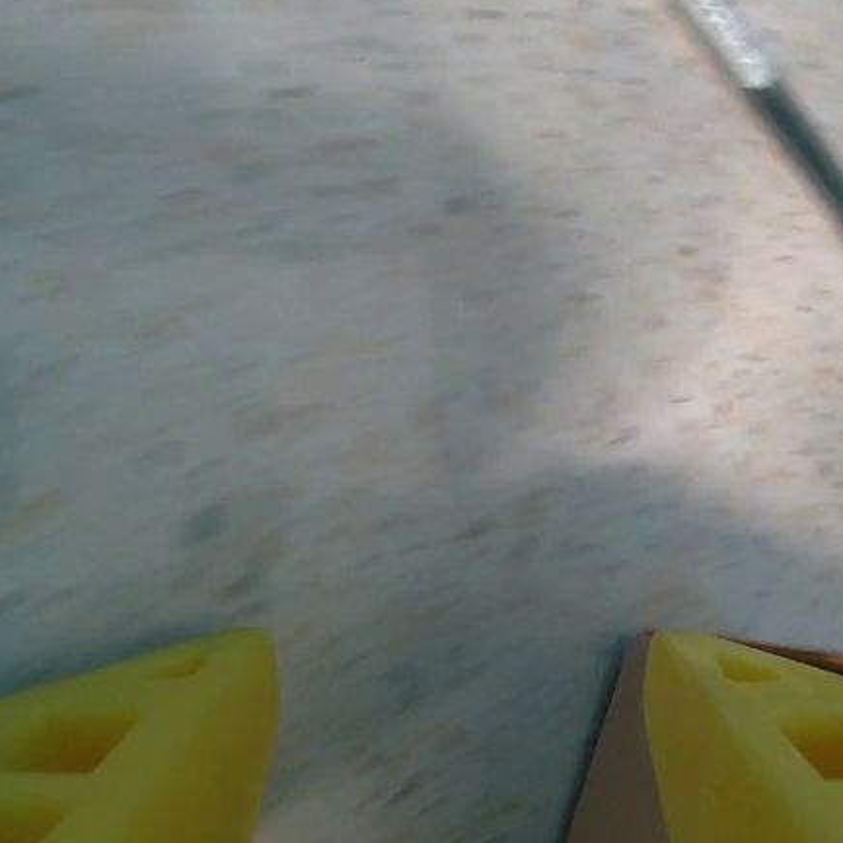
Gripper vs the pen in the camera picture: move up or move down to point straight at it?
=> up
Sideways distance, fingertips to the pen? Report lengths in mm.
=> 50 to the right
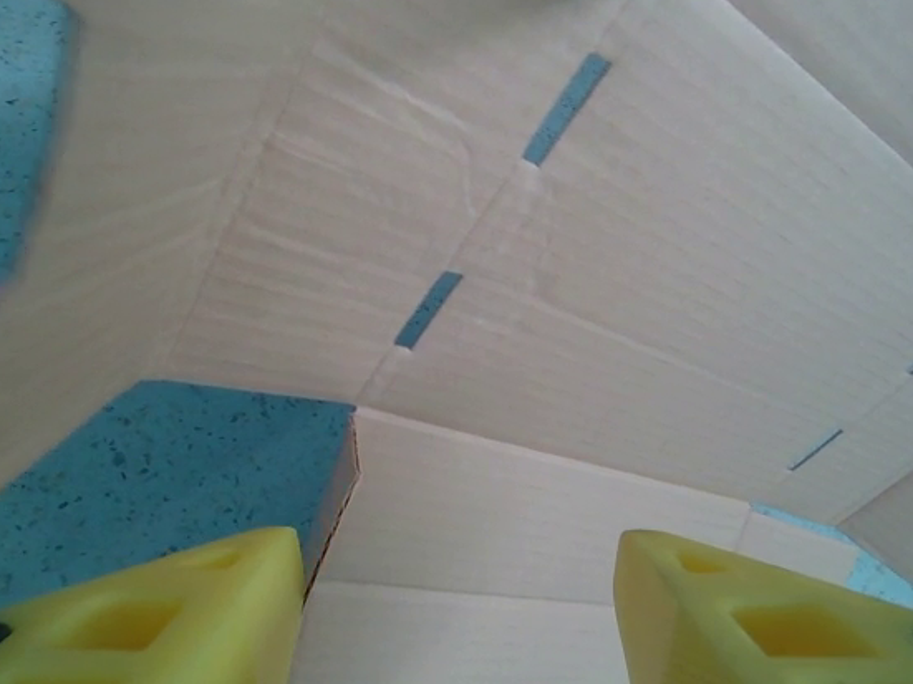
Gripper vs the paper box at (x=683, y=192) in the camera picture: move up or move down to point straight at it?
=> up
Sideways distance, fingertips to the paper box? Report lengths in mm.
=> 42 to the right
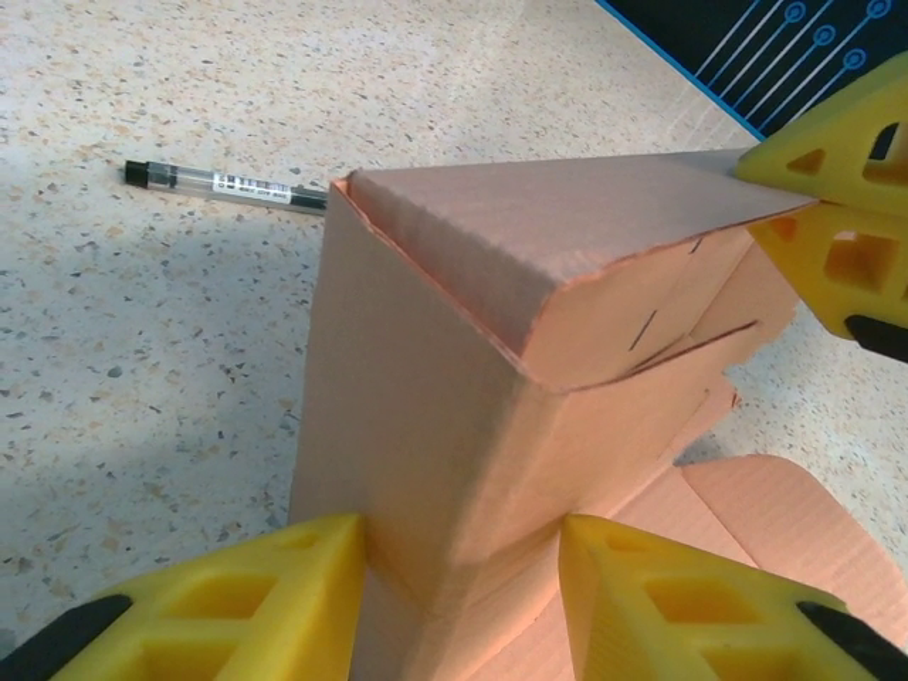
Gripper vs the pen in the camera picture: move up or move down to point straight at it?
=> up
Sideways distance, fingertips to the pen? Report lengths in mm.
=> 102 to the left
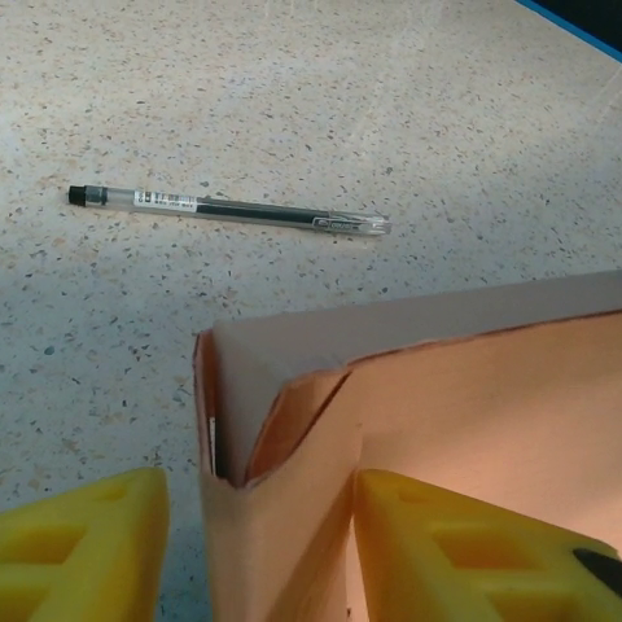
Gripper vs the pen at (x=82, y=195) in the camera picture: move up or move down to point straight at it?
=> up
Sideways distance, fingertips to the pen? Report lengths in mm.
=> 74 to the left
